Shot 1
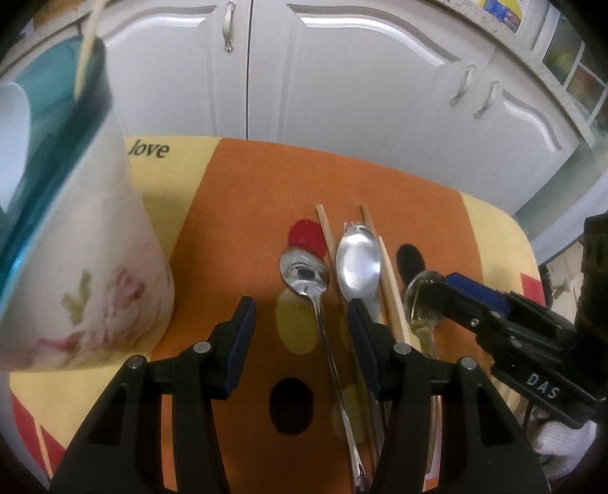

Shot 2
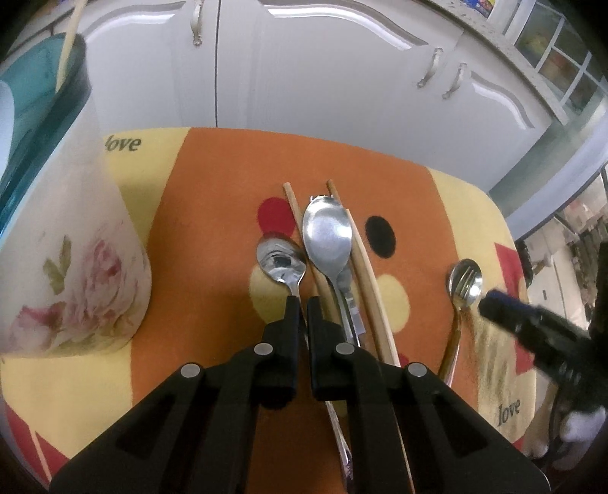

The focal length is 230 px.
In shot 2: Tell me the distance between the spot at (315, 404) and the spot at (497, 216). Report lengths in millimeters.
326 millimetres
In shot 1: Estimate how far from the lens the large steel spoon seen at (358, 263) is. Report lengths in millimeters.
138 millimetres
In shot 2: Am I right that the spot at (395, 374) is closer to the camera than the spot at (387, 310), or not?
Yes
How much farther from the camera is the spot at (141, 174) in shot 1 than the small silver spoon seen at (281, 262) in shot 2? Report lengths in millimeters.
26 millimetres
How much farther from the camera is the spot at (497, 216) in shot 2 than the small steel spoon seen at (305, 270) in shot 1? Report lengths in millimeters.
92 millimetres
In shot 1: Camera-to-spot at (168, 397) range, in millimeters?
100 millimetres
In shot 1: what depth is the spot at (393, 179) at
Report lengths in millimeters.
206 millimetres
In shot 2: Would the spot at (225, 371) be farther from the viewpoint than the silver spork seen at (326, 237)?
No
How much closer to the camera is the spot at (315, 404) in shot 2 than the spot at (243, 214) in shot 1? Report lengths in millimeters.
51 millimetres
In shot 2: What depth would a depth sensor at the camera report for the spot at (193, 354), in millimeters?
113 millimetres
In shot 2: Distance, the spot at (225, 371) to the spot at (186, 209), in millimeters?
122 millimetres
